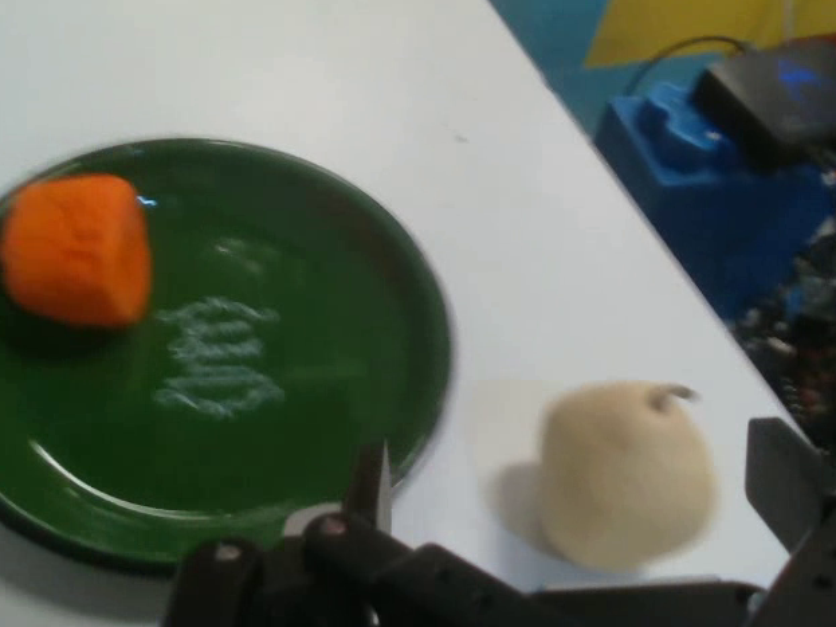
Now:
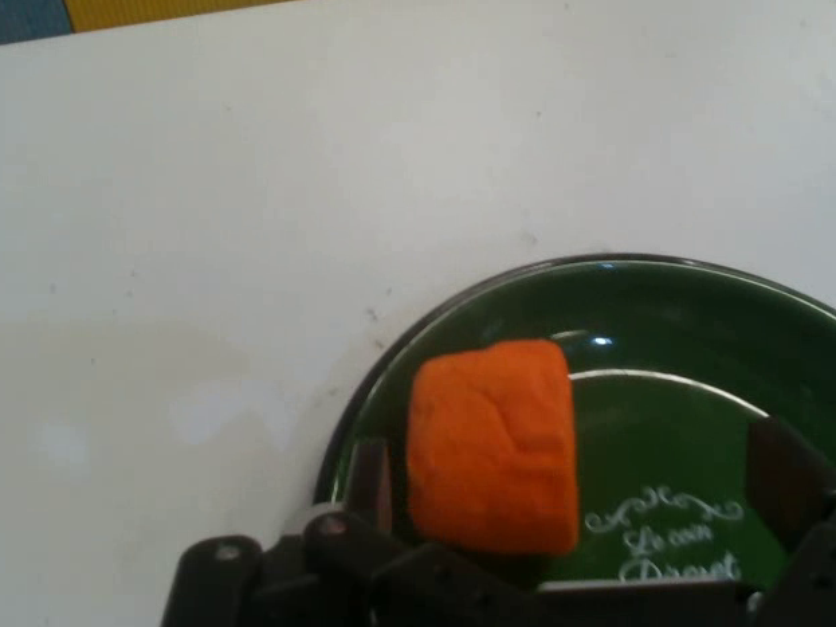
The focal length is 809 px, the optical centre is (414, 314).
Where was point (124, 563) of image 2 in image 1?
out of view
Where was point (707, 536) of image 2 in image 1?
[245, 327]
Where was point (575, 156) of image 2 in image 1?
[230, 77]
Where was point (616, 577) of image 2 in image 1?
[166, 347]
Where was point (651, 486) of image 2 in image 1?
[212, 295]
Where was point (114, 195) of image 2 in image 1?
out of view
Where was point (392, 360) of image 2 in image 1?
[19, 193]
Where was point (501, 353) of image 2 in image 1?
[83, 182]
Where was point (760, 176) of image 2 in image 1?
[371, 106]
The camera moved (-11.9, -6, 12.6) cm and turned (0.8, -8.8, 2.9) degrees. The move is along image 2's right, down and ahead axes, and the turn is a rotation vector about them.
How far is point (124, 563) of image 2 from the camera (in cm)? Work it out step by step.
In image 1: out of view, so can't triangulate
Estimated depth: about 25.4 cm
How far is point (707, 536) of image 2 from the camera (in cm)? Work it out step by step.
In image 1: (245, 327)
Lens distortion: small
Without the rotation = (245, 327) rotated by (-0.8, 8.8, -2.9) degrees = (373, 343)
Parallax in x = 373 - 707 = -334 px
Pixels from centre = 373 - 414 = -41 px
Depth = (focal length * move right - pixels from centre * move ahead) / parallax = (809 * (-11.9) - (-41) * 12.6) / (-334) = (-9627.1 - (-516.6)) / (-334) = -9110.5 / (-334) = 27.3 cm
